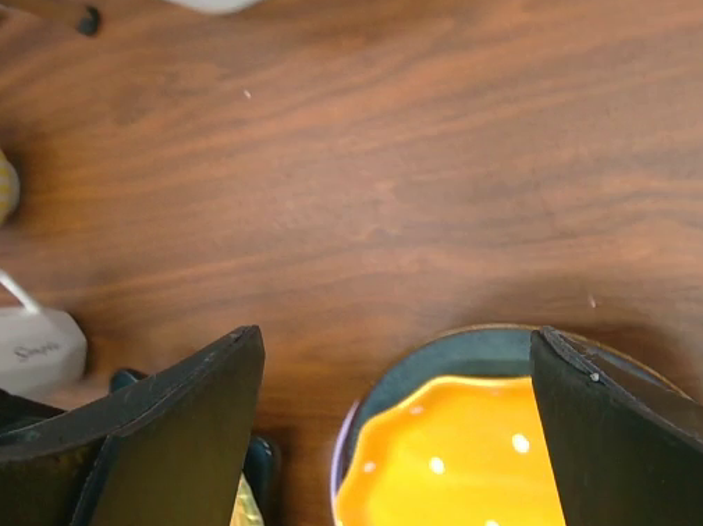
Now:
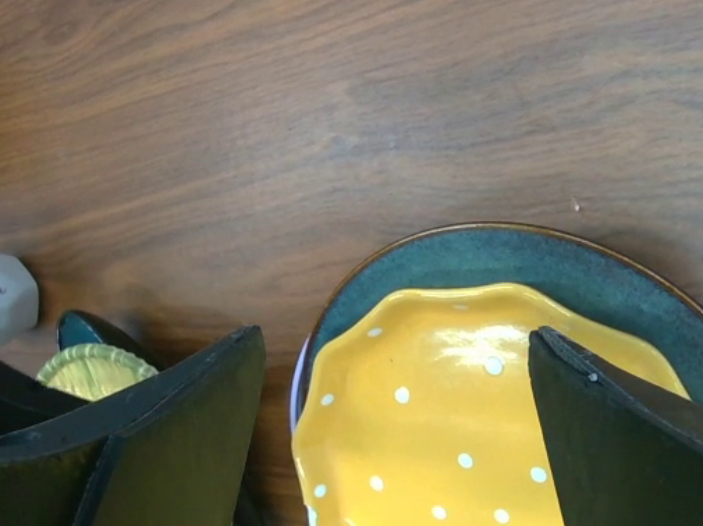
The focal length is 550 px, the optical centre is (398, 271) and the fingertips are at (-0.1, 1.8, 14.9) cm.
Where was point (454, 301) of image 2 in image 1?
[489, 388]
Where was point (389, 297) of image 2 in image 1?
[431, 381]
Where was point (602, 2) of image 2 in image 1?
[617, 134]
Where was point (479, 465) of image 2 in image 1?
out of view
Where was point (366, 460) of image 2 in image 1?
[401, 523]
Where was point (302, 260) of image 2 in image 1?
[343, 334]
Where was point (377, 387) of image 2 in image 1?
[415, 458]
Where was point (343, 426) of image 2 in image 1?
[381, 491]
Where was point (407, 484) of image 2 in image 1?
out of view
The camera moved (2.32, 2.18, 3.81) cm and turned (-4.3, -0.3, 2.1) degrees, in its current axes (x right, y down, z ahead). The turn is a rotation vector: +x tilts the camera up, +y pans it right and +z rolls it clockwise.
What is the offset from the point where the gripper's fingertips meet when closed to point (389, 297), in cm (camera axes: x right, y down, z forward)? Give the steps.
Match in image 1: (431, 381)
Lens distortion: small
Without the rotation = (431, 381) rotated by (4.3, 0.3, -2.1) degrees = (437, 337)
Parallax in x = 437 − 389 = 48 px
Pixels from centre = 437 − 398 = 39 px
Depth = (focal length × move right − pixels from centre × move ahead) ÷ parallax = (550 × 2.32 − 39 × 3.81) ÷ 48 = (1276 − 148.59) ÷ 48 = 1127.41 ÷ 48 = 23.5 cm
Right of the camera = (x − centre x) × depth ÷ focal length = (389 − 398) × 23.5 ÷ 550 = -0.4 cm
Down from the camera = (y − centre y) × depth ÷ focal length = (297 − 271) × 23.5 ÷ 550 = 1.1 cm
Offset = (right, down, depth) − fingertips = (-0.4, 1.1, 23.5) − (-0.1, 1.8, 14.9) = (-0.3, -0.7, 8.6) cm
Between the fingers? no
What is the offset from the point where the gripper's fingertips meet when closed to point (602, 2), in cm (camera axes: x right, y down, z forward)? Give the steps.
Match in image 1: (617, 134)
Lens distortion: small
Without the rotation = (617, 134) rotated by (4.3, 0.3, -2.1) degrees = (619, 81)
Parallax in y = 81 − 2 = 79 px
Pixels from centre = 81 − 271 = -190 px
Depth = (focal length × move down − pixels from centre × move ahead) ÷ parallax = (550 × 2.18 − (-190) × 3.81) ÷ 79 = (1199 − (-723.9)) ÷ 79 = 1922.9 ÷ 79 = 24.3 cm
Right of the camera ≈ 9.1 cm
Down from the camera ≈ -12.1 cm
Offset = (right, down, depth) − fingertips = (9.1, -12.1, 24.3) − (-0.1, 1.8, 14.9) = (9.2, -13.9, 9.4) cm
Between the fingers? no
